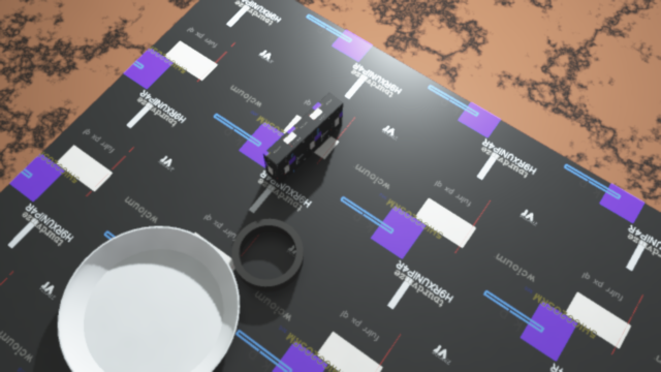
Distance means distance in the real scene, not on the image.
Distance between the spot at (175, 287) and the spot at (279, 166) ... 211mm
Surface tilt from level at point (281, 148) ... 0 deg
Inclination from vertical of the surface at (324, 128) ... 1 deg
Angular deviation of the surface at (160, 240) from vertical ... 50 deg
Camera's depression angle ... 65 deg
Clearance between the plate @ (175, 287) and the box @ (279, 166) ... 131mm
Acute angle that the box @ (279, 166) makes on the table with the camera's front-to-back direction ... 41 deg
